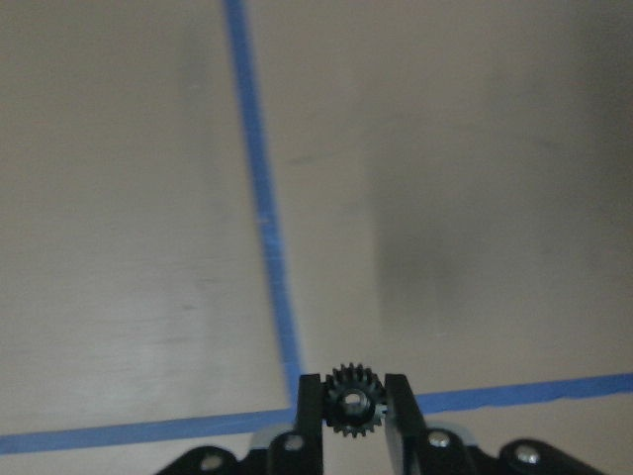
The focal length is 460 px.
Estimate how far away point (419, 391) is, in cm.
21.8
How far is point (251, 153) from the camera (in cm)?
21.2
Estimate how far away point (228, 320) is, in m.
0.217
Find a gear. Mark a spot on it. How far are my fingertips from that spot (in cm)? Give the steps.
Where the fingertips would meet: at (352, 403), depth ≈ 16.0 cm
Gear: at (354, 405), depth ≈ 14.0 cm
Forward = object depth − fingertip depth = 14.0 − 16.0 = -2.0 cm
Right of the fingertips ≈ -0.1 cm
Down from the fingertips ≈ -0.7 cm
Total distance = √(forward² + right² + down²) = √((-2.0)² + (-0.1)² + (-0.7)²) = 2.1 cm
